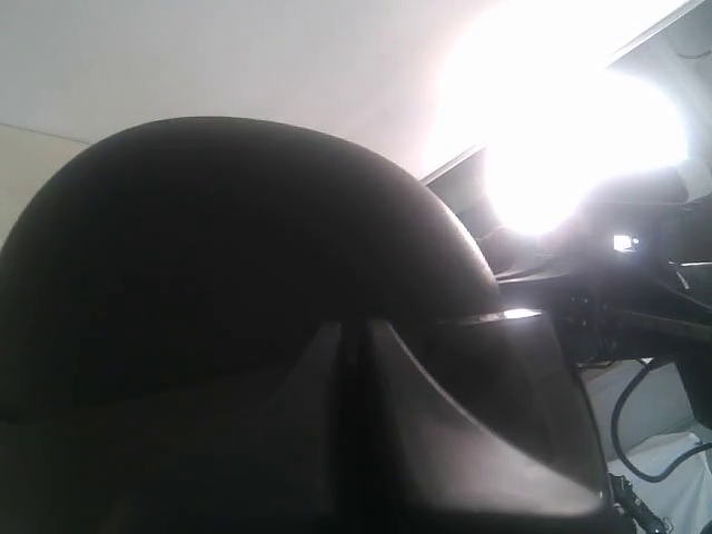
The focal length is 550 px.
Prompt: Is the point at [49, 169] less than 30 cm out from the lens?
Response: No

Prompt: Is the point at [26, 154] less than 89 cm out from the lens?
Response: Yes

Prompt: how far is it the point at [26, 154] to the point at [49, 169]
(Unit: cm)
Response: 3.0

